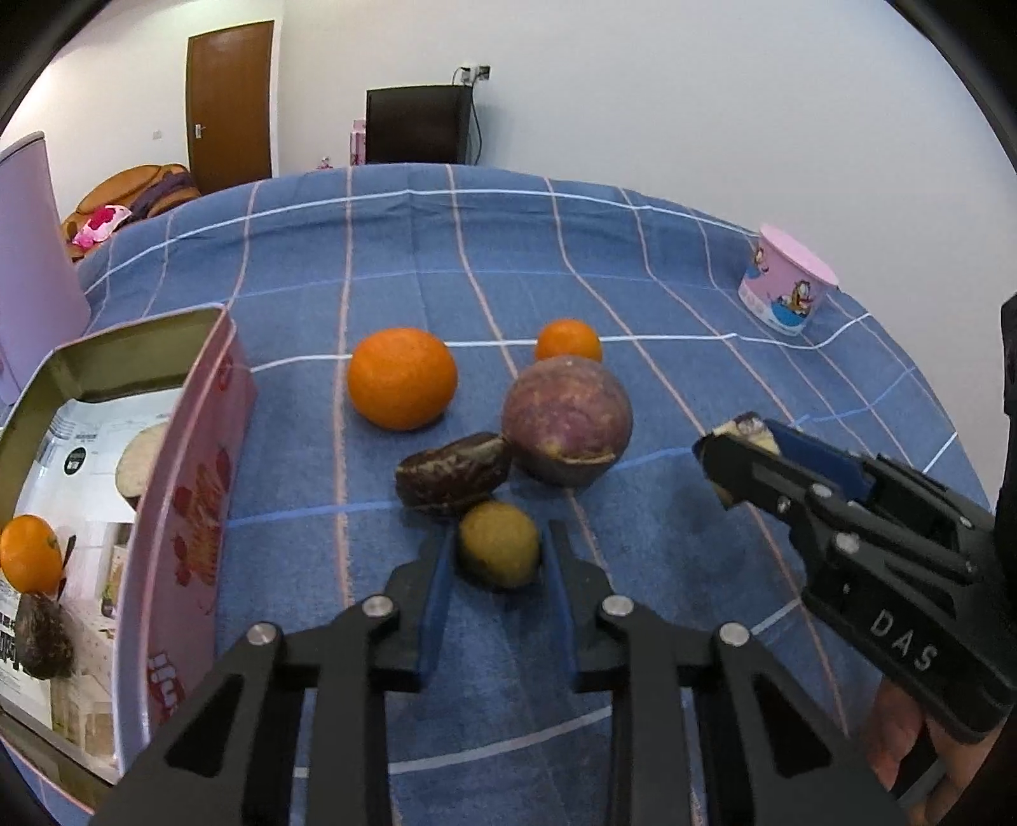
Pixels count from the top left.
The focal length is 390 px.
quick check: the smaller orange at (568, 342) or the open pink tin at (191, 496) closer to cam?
Pretty sure it's the open pink tin.
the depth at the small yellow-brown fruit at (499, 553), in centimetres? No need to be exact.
The camera is 11 cm from the small yellow-brown fruit at (499, 553).
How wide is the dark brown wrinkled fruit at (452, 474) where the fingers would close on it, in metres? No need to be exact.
Best guess: 0.02 m.
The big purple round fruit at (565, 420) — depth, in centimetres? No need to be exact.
The depth is 13 cm.
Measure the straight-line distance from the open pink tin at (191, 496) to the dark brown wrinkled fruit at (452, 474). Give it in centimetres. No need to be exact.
I'd say 9 cm.
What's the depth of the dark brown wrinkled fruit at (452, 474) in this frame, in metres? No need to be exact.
It's roughly 0.12 m from the lens.
